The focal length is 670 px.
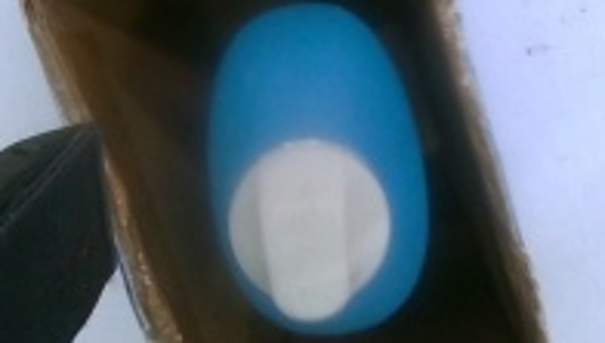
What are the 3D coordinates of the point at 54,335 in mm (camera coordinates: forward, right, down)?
(85, -30, 20)

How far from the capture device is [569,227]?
0.326m

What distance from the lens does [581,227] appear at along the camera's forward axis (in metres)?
0.326

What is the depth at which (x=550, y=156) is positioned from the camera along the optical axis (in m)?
0.321

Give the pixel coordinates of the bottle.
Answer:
[313,122]

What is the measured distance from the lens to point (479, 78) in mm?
319

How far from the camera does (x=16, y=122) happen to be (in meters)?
0.354

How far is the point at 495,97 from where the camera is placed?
32.0 cm

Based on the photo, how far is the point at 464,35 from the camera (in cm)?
31.6

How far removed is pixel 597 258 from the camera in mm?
327
